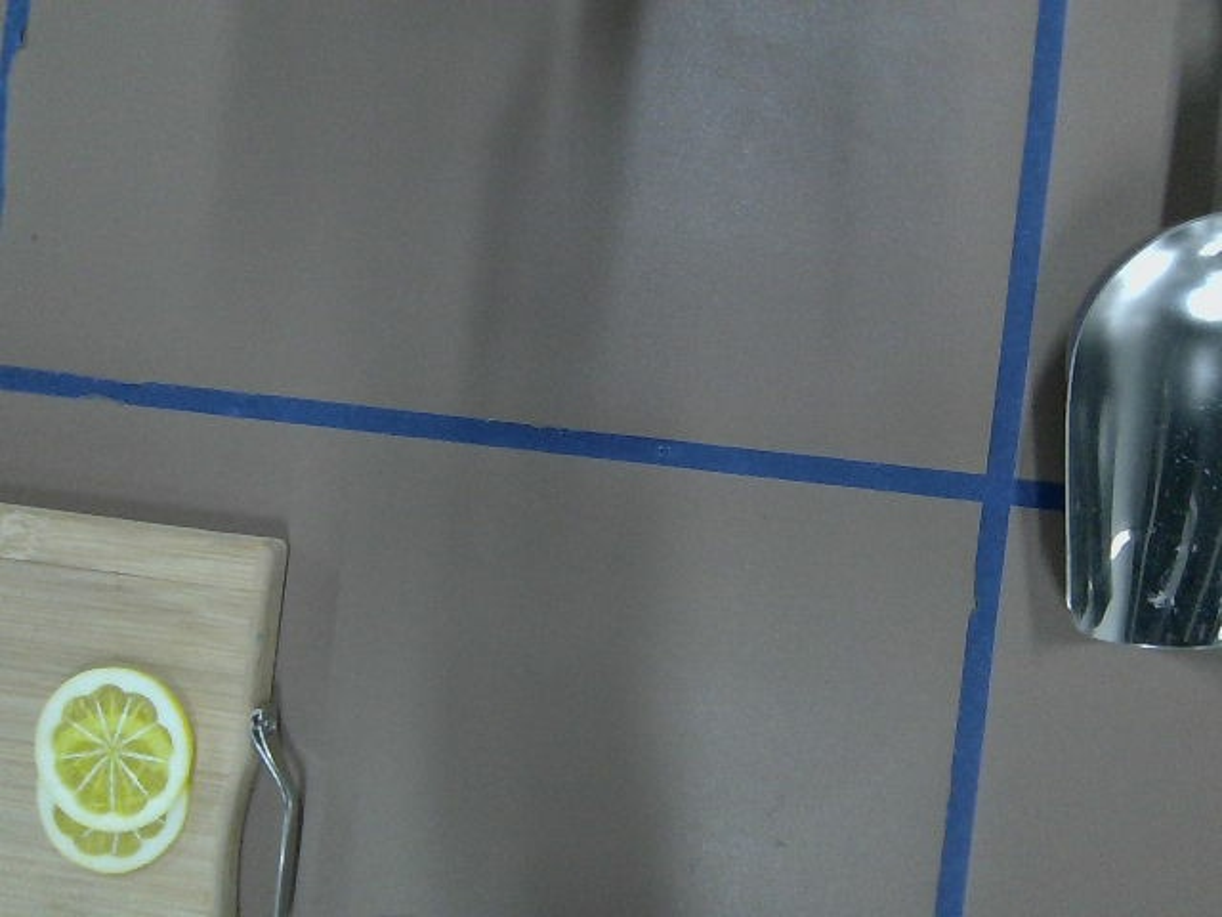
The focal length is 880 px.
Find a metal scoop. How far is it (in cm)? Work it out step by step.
Position in the image: (1144, 440)
Edges: (1142, 245), (1142, 644)
Size in pixels = 644 − 245 = 399 px
Real size ≈ 13.2 cm
Distance from the camera = focal length × real size / size in pixels = 880 × 13.2 / 399 = 29.1 cm
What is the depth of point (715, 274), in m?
0.324
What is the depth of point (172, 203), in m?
0.341
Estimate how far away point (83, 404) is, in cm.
34.3
